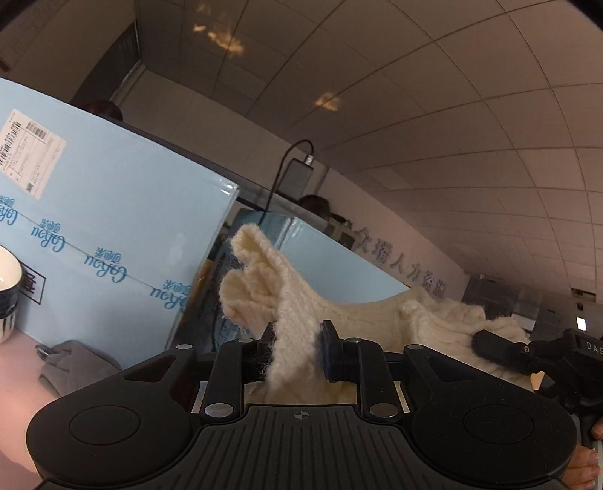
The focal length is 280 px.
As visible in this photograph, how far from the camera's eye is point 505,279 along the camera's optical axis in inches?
187.64

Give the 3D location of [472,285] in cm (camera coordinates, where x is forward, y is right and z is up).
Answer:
(562.3, 389.5, -59.6)

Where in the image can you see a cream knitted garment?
(286, 302)

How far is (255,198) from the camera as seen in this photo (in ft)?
1.24

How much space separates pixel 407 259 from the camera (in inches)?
197.88

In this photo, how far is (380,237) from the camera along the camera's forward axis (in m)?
4.76

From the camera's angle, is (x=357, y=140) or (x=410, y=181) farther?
(x=410, y=181)

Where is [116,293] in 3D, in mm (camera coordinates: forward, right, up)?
(251, -199, -36)

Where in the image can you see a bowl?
[8, 287]

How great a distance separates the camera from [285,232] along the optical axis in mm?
325

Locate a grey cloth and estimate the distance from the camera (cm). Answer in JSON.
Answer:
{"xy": [79, 362], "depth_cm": 21.3}

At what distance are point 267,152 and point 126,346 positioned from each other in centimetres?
397.4

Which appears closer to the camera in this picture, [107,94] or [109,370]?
[109,370]

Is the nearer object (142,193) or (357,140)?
(142,193)

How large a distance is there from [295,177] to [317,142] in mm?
3516

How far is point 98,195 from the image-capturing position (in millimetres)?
232

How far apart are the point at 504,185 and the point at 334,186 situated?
2.61 meters

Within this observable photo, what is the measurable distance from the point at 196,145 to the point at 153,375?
3.99m

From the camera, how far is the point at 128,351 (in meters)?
0.26

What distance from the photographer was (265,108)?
3.21 m
